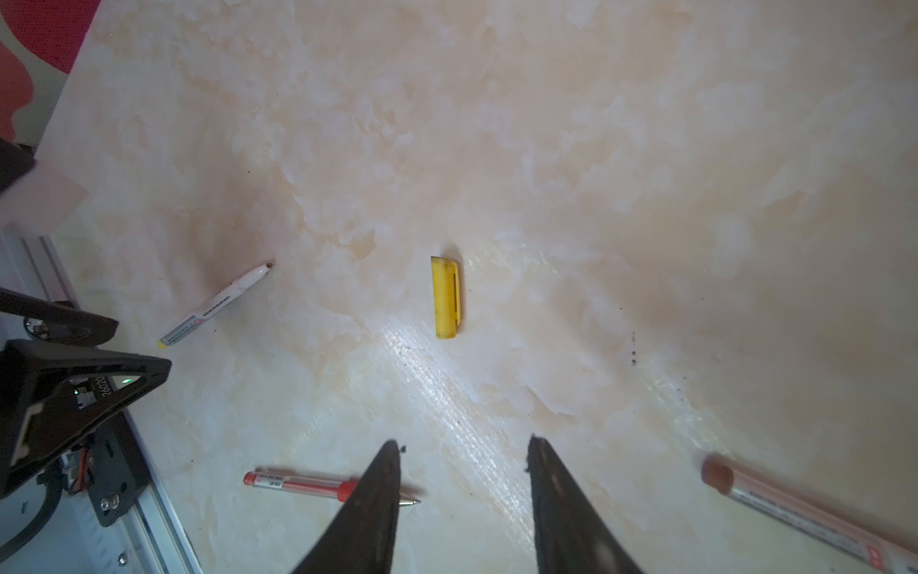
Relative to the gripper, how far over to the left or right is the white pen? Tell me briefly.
Something like 17.5 cm to the left.

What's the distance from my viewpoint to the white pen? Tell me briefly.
Roughly 23.5 cm from the viewpoint.

